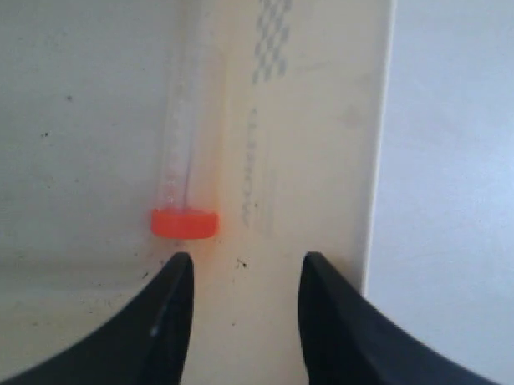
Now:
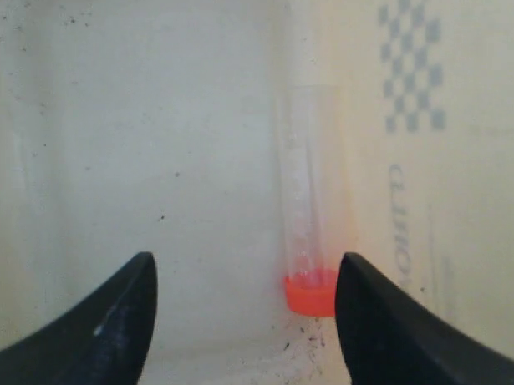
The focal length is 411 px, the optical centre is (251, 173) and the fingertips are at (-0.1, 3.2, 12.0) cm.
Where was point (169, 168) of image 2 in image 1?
[62, 90]
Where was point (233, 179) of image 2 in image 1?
[122, 112]
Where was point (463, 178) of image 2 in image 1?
[291, 111]
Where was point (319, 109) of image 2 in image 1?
[208, 68]
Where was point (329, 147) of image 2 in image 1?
[211, 100]
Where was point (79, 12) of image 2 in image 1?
out of view
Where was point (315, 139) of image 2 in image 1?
[200, 91]
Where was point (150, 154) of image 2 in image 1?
[46, 74]
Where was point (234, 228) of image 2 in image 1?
[115, 156]
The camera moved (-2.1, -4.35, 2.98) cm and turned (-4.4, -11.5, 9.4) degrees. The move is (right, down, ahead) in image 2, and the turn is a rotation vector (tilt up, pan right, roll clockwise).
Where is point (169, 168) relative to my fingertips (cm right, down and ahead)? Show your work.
Match in image 1: (62, 90)
Lens distortion: small
With the camera's turn undone = (62, 90) rotated by (4.4, 11.5, -9.4) degrees = (140, 88)
Shift in y = 88 - 168 = -80 px
Pixels from centre = 88 - 173 = -85 px
Depth = (focal length * move down - pixels from centre * move ahead) / shift = (411 * (-4.35) - (-85) * 2.98) / (-80) = (-1787.85 - (-253.3)) / (-80) = -1534.55 / (-80) = 19.2 cm
Right of the camera = (x - centre x) * depth / focal length = (169 - 251) * 19.2 / 411 = -3.8 cm
Down from the camera = (y - centre y) * depth / focal length = (168 - 173) * 19.2 / 411 = -0.2 cm
From the fingertips = (right, down, depth) - fingertips = (-3.8, -0.2, 19.2) - (-0.1, 3.2, 12.0) = (-3.7, -3.4, 7.2) cm
Between the fingers? no
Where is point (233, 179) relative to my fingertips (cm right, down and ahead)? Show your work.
Match in image 1: (122, 112)
Lens distortion: small
With the camera's turn undone = (122, 112) rotated by (4.4, 11.5, -9.4) degrees = (197, 97)
Shift in y = 97 - 179 = -82 px
Pixels from centre = 97 - 173 = -76 px
Depth = (focal length * move down - pixels from centre * move ahead) / shift = (411 * (-4.35) - (-76) * 2.98) / (-82) = (-1787.85 - (-226.48)) / (-82) = -1561.37 / (-82) = 19.0 cm
Right of the camera = (x - centre x) * depth / focal length = (233 - 251) * 19.0 / 411 = -0.8 cm
Down from the camera = (y - centre y) * depth / focal length = (179 - 173) * 19.0 / 411 = 0.3 cm
From the fingertips = (right, down, depth) - fingertips = (-0.8, 0.3, 19.0) - (-0.1, 3.2, 12.0) = (-0.7, -2.9, 7.0) cm
Between the fingers? no
